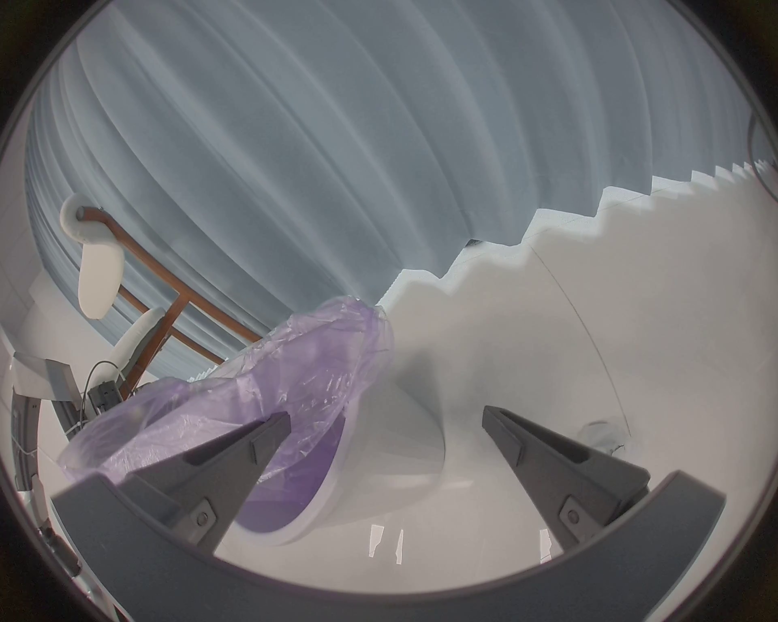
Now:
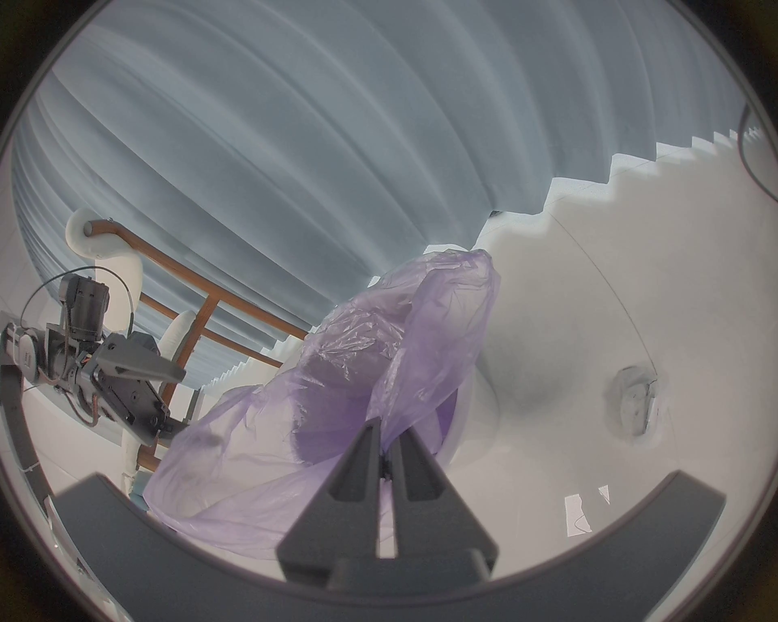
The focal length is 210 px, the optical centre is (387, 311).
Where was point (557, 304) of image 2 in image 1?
[524, 343]
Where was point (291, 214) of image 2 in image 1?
[268, 226]
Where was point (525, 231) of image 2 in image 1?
[501, 263]
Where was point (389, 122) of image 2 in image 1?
[360, 141]
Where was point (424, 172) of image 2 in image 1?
[394, 195]
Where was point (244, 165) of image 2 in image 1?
[228, 172]
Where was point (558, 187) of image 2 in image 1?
[542, 219]
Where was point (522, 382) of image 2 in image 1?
[474, 425]
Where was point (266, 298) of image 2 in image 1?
[239, 305]
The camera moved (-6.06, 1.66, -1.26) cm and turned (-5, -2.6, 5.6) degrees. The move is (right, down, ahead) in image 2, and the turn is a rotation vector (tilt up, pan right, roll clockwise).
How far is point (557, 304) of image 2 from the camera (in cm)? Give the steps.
Match in image 1: (524, 343)
Lens distortion: too large to triangulate
Depth by eye ≈ 31.5 cm
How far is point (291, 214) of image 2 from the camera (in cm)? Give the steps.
Match in image 1: (268, 226)
Lens distortion: too large to triangulate
Depth by eye ≈ 46.9 cm
